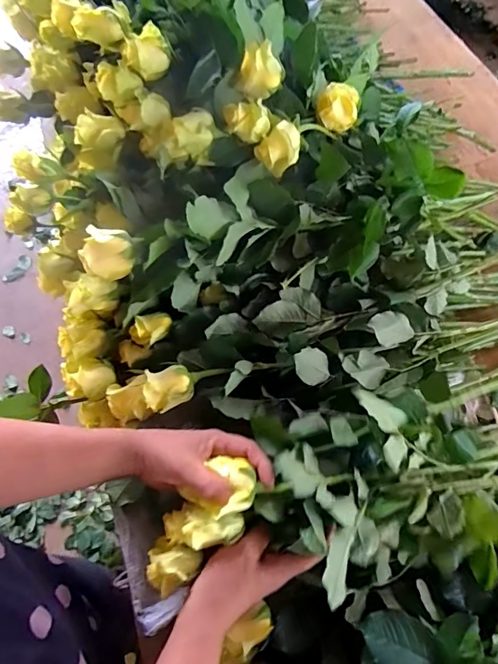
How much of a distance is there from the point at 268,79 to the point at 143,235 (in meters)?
0.22

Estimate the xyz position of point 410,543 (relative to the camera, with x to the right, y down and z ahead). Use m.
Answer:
(0.150, 0.195, 0.425)

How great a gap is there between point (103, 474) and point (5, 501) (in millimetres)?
81

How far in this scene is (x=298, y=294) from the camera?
0.50 meters

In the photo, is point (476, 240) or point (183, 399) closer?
point (183, 399)

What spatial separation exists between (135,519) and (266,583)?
0.668 ft

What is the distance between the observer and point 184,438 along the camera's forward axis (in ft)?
1.34

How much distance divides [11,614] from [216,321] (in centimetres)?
28.6

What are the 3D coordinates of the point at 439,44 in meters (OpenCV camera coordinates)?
(0.417, -0.631, 0.993)

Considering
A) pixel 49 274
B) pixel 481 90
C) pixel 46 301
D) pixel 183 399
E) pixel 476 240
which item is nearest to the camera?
pixel 183 399

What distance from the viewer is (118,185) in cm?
47.0

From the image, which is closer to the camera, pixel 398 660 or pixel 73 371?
pixel 398 660

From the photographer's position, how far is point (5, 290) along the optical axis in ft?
5.43

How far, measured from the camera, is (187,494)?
1.285 feet

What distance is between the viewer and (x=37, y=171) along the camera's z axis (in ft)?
1.55

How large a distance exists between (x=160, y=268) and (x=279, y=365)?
156 millimetres

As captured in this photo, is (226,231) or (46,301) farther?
(46,301)

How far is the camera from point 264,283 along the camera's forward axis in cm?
50.5

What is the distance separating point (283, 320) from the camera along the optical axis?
48.5cm

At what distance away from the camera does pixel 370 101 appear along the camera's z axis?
0.58m

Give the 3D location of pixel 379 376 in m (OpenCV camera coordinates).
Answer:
(0.135, 0.046, 0.473)

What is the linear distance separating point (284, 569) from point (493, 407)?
1.290ft

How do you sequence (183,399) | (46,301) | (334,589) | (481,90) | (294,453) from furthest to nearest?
1. (46,301)
2. (481,90)
3. (183,399)
4. (294,453)
5. (334,589)
